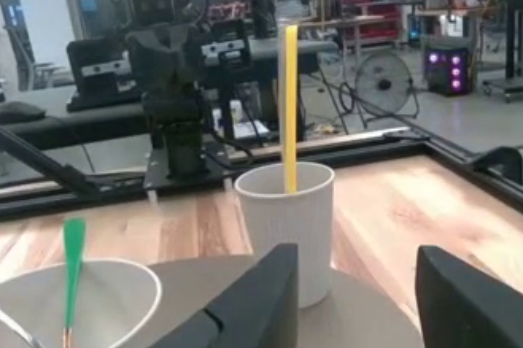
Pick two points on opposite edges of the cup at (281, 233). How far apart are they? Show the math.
True size: about 6.8 cm
Edges: (248, 232), (331, 236)
Size in pixels = sqrt((331 - 248)^2 + (236 - 232)^2) = 83 px
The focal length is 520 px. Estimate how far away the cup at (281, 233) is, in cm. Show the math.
Depth = focal length * true size / size in pixels = 520 * 6.8 / 83 = 42.6 cm
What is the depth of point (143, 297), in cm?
38.9
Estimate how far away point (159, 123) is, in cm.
72.6
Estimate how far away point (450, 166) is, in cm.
73.9
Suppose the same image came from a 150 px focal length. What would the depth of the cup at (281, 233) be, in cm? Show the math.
Depth = focal length * true size / size in pixels = 150 * 6.8 / 83 = 12.3 cm
